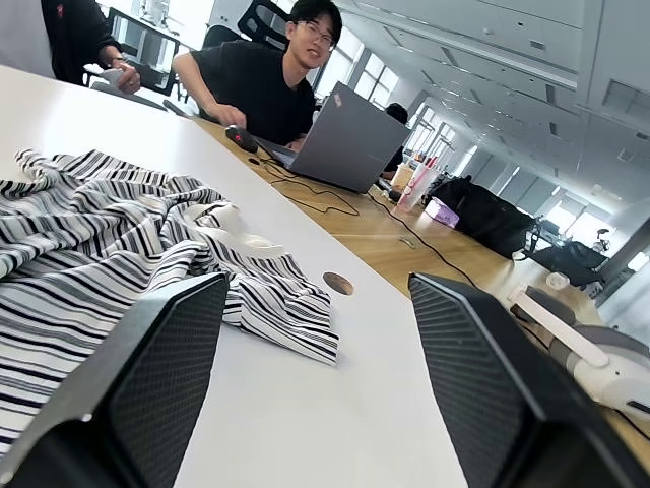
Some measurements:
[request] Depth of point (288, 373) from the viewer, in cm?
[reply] Looks like 23.4 cm.
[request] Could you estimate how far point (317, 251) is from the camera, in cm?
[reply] The camera is 43.4 cm from point (317, 251).
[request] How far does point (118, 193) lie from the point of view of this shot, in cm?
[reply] About 33.2 cm.
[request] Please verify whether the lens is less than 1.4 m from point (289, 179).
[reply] yes
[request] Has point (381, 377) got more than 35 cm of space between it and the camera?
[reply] no
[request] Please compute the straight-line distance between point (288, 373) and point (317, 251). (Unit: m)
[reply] 0.224 m or so.
